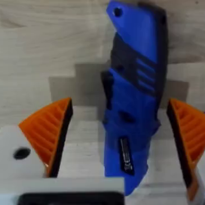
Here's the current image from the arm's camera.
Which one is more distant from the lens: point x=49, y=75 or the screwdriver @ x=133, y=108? point x=49, y=75
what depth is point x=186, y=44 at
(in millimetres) 188
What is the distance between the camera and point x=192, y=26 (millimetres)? 180
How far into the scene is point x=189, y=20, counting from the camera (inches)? 7
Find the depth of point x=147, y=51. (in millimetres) 173
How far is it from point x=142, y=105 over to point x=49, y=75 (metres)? 0.10
